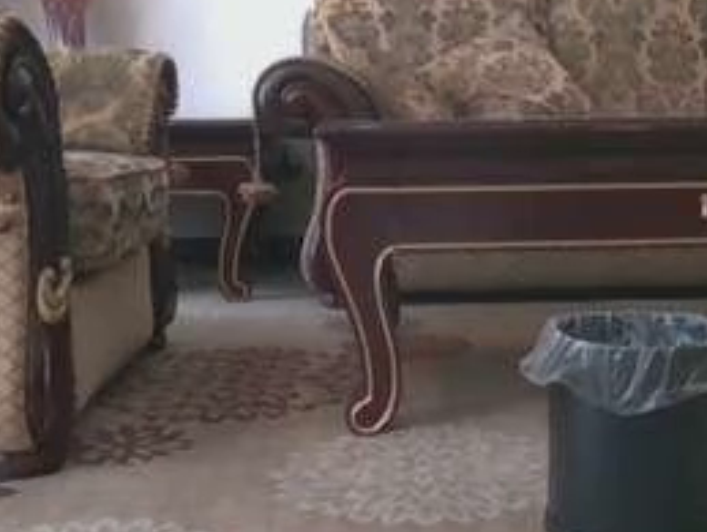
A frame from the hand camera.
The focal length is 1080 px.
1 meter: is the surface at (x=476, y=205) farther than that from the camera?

Yes.

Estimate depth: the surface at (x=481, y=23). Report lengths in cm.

337.6 centimeters.

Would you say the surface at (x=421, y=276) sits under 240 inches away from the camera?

Yes.

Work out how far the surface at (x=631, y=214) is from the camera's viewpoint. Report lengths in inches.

67.4 inches.

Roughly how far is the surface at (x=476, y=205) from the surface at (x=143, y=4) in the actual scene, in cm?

234.5 centimeters.

